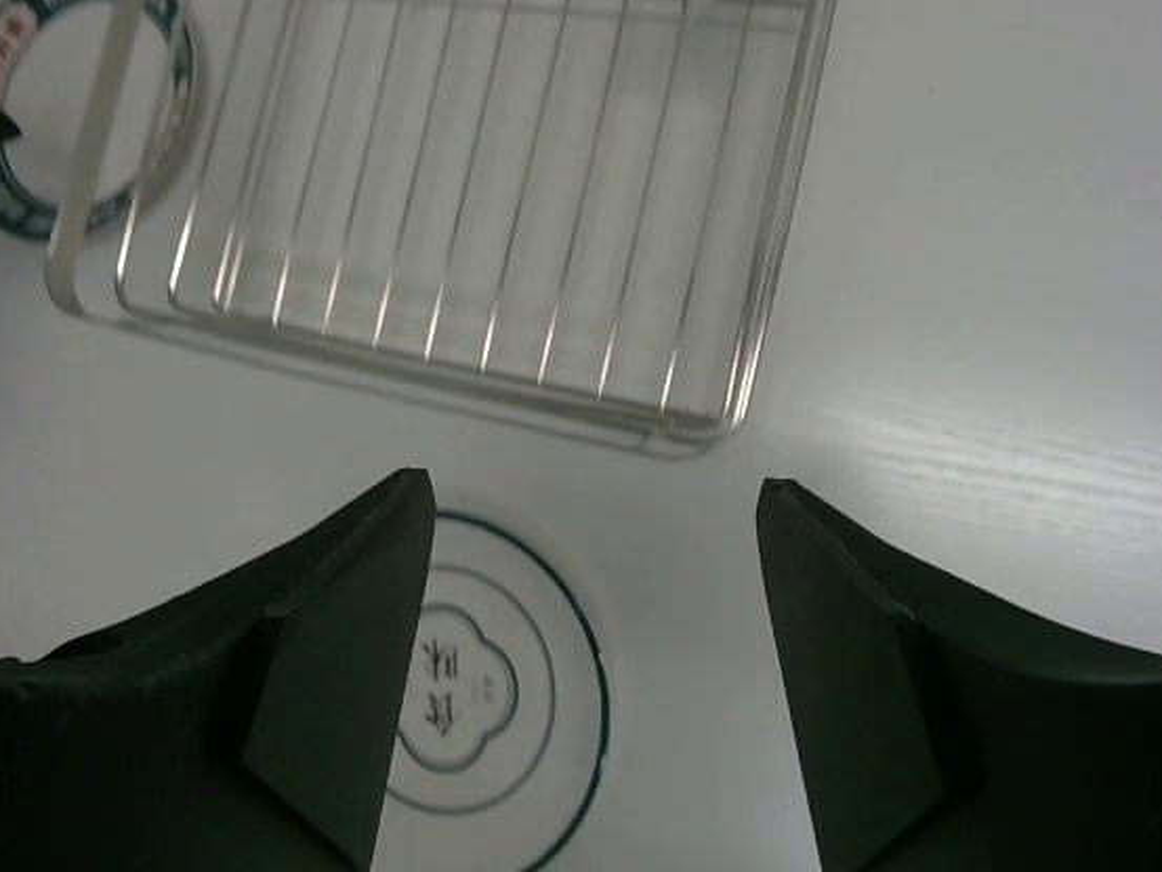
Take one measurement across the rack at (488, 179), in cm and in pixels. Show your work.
Real size ≈ 32.2 cm
Edges: (113, 16), (799, 167)
Apparent size = √((799 − 113)² + (167 − 16)²) = 702 px
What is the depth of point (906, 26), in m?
0.379
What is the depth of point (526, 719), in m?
0.387
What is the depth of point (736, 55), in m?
0.398
